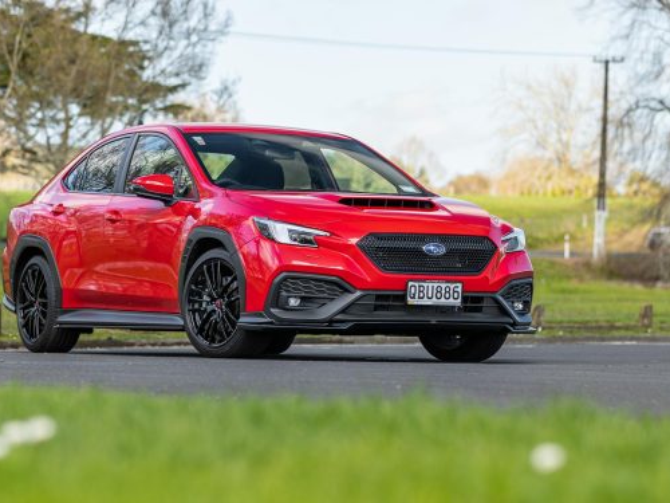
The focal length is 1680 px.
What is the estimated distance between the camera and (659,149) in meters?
49.5

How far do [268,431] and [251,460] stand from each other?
93 cm

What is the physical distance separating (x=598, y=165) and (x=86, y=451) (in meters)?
56.9

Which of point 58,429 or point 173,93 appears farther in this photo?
point 173,93

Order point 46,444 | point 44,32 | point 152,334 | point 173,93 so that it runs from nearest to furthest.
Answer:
point 46,444 < point 152,334 < point 44,32 < point 173,93

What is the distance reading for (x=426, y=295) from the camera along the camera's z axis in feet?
39.3

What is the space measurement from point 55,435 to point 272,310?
6.50 m

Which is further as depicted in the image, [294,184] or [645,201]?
[645,201]

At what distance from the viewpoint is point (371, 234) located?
38.9ft

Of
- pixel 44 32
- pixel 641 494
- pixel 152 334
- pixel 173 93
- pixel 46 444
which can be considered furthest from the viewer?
pixel 173 93

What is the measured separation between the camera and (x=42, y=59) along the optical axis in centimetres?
5055

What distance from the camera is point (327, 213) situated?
1186 centimetres

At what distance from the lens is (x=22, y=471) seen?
443cm

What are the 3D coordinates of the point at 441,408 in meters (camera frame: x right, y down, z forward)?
(0.41, 0.60, 6.46)

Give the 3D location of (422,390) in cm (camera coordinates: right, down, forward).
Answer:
(38, 60, 725)

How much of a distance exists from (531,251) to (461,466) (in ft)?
239

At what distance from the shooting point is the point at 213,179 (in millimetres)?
12707

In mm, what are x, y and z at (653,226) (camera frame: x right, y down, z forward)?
(9484, -759, 50202)

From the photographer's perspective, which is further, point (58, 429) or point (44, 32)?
point (44, 32)

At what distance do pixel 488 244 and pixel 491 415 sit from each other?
598 centimetres

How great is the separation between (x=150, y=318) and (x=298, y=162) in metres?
1.67

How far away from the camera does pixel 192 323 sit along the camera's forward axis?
1250cm

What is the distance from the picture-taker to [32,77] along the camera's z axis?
5236cm
